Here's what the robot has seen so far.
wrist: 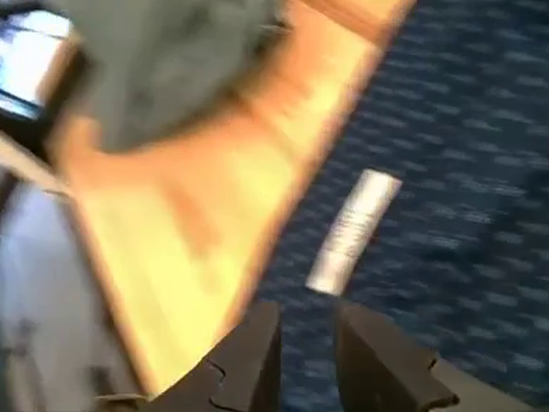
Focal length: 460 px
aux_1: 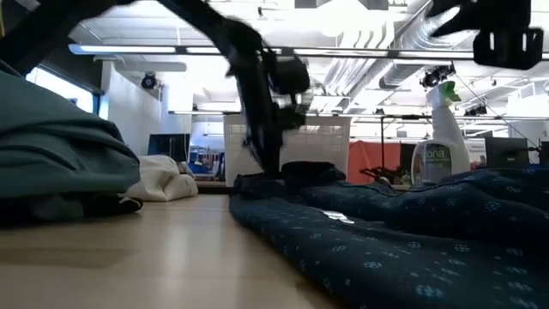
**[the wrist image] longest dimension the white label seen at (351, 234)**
8.6 centimetres

